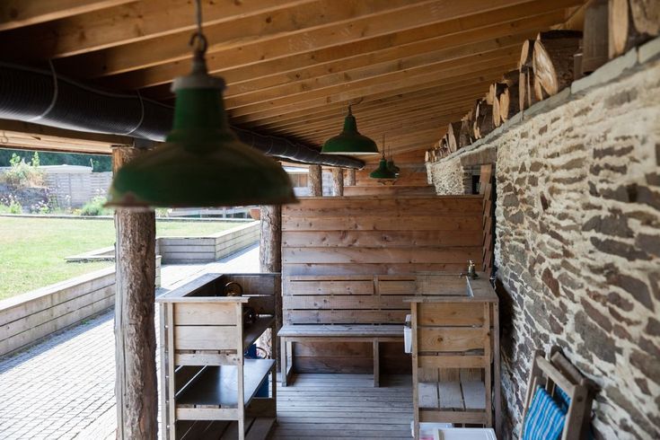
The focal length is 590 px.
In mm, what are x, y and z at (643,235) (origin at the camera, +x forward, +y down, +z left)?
(2602, 69, -1381)

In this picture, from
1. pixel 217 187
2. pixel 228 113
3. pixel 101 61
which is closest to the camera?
pixel 217 187

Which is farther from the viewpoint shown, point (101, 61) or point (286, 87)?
point (286, 87)

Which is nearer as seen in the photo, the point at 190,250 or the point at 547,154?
the point at 547,154

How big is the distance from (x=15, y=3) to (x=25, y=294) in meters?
8.69

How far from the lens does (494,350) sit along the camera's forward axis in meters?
5.24

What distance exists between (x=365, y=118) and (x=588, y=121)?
221 inches

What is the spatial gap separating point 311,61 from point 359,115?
3.80 metres

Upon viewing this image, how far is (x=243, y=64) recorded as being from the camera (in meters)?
4.17

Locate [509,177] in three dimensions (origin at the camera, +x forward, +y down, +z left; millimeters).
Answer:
(5730, -414, -1743)

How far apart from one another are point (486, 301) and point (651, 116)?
9.31ft

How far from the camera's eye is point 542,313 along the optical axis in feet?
14.3

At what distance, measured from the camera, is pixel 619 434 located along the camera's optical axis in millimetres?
2850

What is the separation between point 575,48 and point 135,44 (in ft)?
9.14

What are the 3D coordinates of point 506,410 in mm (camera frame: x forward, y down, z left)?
(5777, 1867, -1722)

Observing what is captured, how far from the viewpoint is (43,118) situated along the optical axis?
3111mm

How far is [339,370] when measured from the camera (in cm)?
833

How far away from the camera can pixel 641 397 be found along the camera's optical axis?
2.61 metres

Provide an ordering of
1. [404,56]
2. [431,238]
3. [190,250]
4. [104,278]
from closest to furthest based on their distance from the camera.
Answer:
[404,56], [431,238], [104,278], [190,250]

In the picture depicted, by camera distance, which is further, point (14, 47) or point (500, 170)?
point (500, 170)

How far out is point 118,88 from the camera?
13.4 ft

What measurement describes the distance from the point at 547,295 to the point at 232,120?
370 cm

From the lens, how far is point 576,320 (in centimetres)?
355
